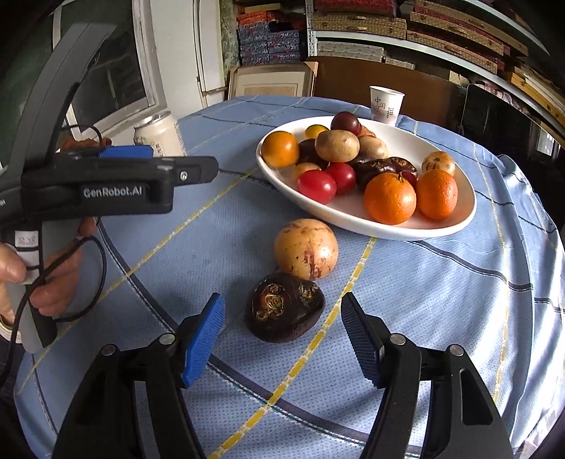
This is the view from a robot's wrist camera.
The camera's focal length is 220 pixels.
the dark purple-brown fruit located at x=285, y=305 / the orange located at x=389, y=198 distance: 110mm
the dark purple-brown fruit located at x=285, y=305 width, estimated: 42mm
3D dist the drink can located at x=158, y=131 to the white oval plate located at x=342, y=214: 230mm
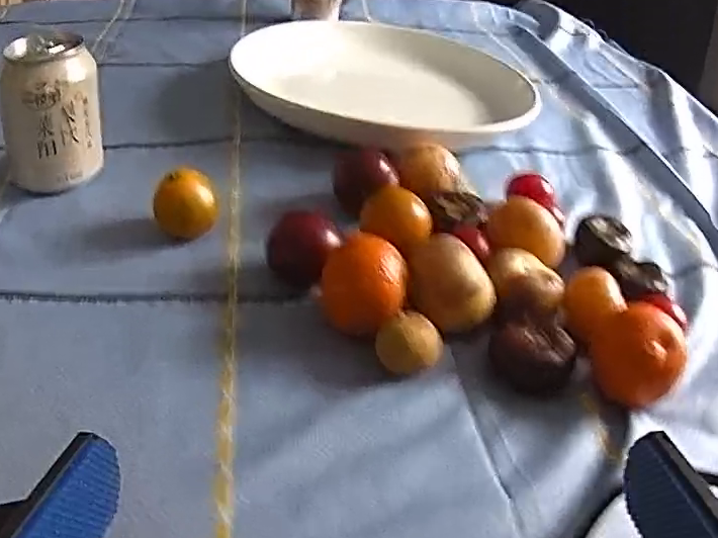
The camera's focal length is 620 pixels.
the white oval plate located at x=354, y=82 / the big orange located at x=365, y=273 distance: 310mm
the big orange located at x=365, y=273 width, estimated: 44mm
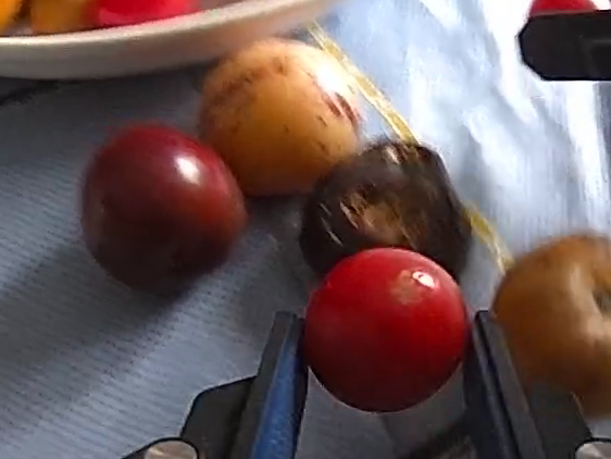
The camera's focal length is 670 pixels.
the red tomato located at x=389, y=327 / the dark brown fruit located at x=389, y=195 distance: 61mm
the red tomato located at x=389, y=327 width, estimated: 27mm
